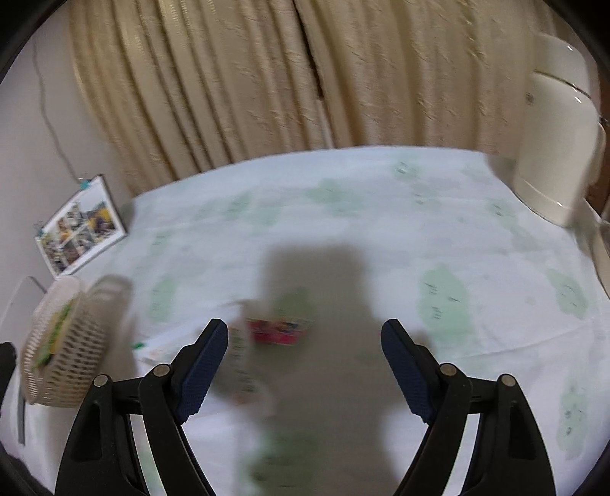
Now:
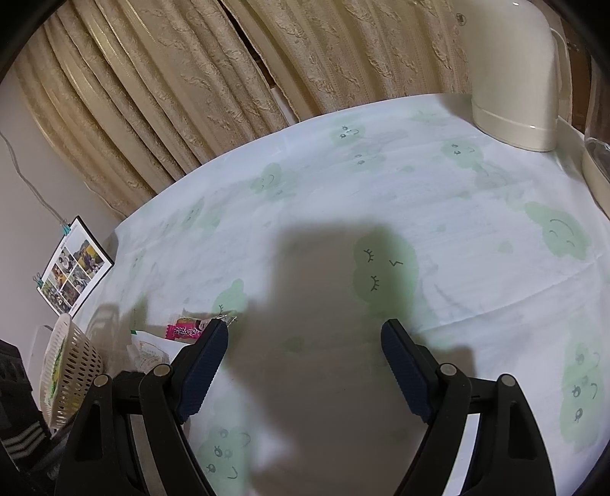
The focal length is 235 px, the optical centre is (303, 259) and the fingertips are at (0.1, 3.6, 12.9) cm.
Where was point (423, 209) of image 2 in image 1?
[473, 258]
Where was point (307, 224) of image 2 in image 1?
[373, 248]
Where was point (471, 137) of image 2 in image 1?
[509, 201]
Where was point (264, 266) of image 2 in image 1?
[331, 279]
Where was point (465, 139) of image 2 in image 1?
[504, 202]
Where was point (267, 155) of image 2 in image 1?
[326, 168]
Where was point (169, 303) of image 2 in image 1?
[208, 294]
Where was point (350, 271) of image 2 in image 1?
[415, 299]
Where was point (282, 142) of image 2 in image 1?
[343, 161]
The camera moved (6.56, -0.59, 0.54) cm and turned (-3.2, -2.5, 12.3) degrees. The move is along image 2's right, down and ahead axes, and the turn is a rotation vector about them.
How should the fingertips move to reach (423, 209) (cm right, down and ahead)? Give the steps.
In image 1: (473, 258)
Lens distortion: too large to triangulate
Depth by eye ≈ 15.8 cm
Right of the camera ≈ 9.1 cm
Down from the camera ≈ -3.8 cm
From the fingertips = (right, down, depth) - fingertips = (9.1, -3.8, 15.8) - (0.1, 3.6, 12.9) = (9.0, -7.4, 2.9) cm
Between the fingers? no
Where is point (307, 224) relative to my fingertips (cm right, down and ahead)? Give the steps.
In image 1: (373, 248)
Lens distortion: small
Without the rotation = (373, 248) rotated by (3.2, 2.5, -12.3) degrees = (379, 219)
Shift in x = 379 - 307 = 72 px
Pixels from centre = 379 - 303 = 76 px
Depth = (focal length × move right - pixels from centre × move ahead) / shift = (235 × 6.56 - 76 × 0.54) / 72 = (1541.6 - 41.04) / 72 = 1500.56 / 72 = 20.8 cm
Right of the camera = (x - centre x) × depth / focal length = (307 - 303) × 20.8 / 235 = 0.4 cm
Down from the camera = (y - centre y) × depth / focal length = (224 - 259) × 20.8 / 235 = -3.1 cm
From the fingertips = (right, down, depth) - fingertips = (0.4, -3.1, 20.8) - (0.1, 3.6, 12.9) = (0.3, -6.7, 7.9) cm
Between the fingers? no
